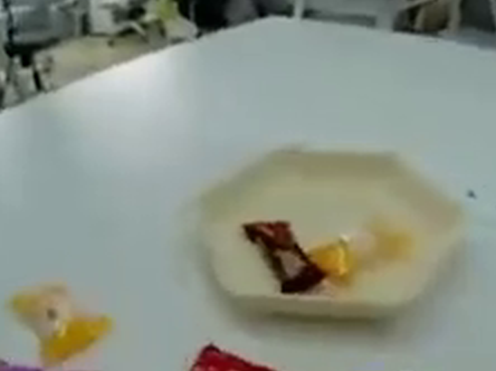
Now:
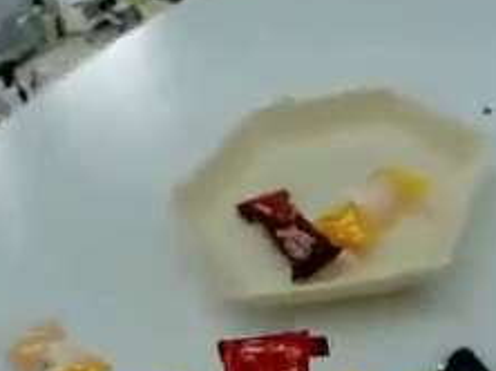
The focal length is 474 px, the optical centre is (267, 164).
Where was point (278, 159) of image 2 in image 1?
[285, 194]
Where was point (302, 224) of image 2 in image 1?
[297, 250]
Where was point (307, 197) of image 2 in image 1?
[304, 230]
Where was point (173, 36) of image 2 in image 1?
[204, 64]
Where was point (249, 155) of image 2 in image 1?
[260, 185]
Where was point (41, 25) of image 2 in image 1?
[70, 17]
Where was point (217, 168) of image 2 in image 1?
[231, 191]
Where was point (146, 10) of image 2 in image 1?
[171, 27]
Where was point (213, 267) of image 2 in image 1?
[215, 269]
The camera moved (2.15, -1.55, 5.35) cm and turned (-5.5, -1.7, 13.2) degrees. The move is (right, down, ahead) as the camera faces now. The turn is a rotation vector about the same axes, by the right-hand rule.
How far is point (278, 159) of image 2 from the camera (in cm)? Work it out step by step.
Same point in image 1: (285, 194)
Lens distortion: small
Corrected for the turn = (285, 194) rotated by (5.5, 1.7, -13.2) degrees = (300, 142)
Parallax in x = 300 − 278 = 22 px
Pixels from centre = 300 − 267 = 33 px
Depth = (focal length × move right − pixels from centre × move ahead) ÷ parallax = (474 × 2.15 − 33 × 5.35) ÷ 22 = (1019.1 − 176.55) ÷ 22 = 842.55 ÷ 22 = 38.3 cm
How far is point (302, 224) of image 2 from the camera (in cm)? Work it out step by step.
Same point in image 1: (297, 250)
Lens distortion: small
Corrected for the turn = (297, 250) rotated by (5.5, 1.7, -13.2) degrees = (324, 194)
Parallax in y = 194 − 224 = -30 px
Pixels from centre = 194 − 164 = 30 px
Depth = (focal length × move down − pixels from centre × move ahead) ÷ parallax = (474 × (-1.55) − 30 × 5.35) ÷ (-30) = (-734.7 − 160.5) ÷ (-30) = -895.2 ÷ (-30) = 29.8 cm
